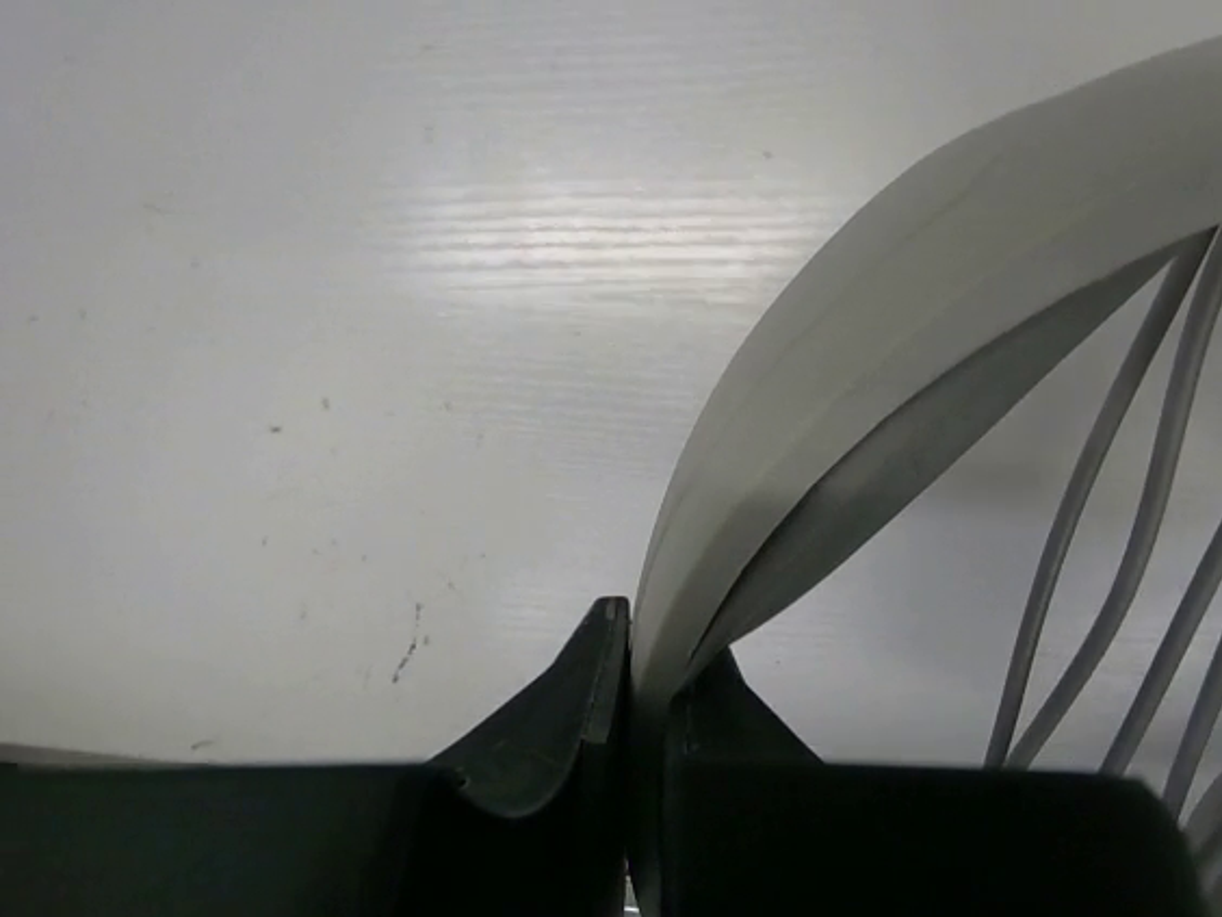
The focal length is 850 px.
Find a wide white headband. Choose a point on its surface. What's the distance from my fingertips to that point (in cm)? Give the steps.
Where the fingertips would meet: pixel (658, 623), depth ≈ 14.9 cm
Wide white headband: pixel (976, 239), depth ≈ 8.1 cm
Ahead = object depth − fingertip depth = 8.1 − 14.9 = -6.8 cm
Right of the fingertips ≈ 3.3 cm
Down from the fingertips ≈ -4.4 cm
Straight-line distance = √(ahead² + right² + down²) = √((-6.8)² + 3.3² + (-4.4)²) = 8.7 cm
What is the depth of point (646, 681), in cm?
10.3
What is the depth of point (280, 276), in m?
0.321
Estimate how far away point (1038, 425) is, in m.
0.295
